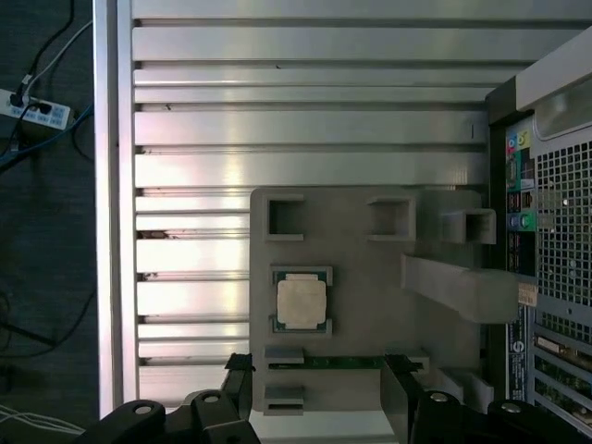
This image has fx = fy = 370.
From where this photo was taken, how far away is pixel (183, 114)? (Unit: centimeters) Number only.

34.0

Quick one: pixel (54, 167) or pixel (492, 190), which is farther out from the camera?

pixel (54, 167)

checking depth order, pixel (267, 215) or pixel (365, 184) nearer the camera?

pixel (267, 215)

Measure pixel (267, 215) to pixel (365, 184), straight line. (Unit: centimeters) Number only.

10.4

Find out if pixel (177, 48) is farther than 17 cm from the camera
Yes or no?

yes

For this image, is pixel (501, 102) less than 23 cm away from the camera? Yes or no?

no

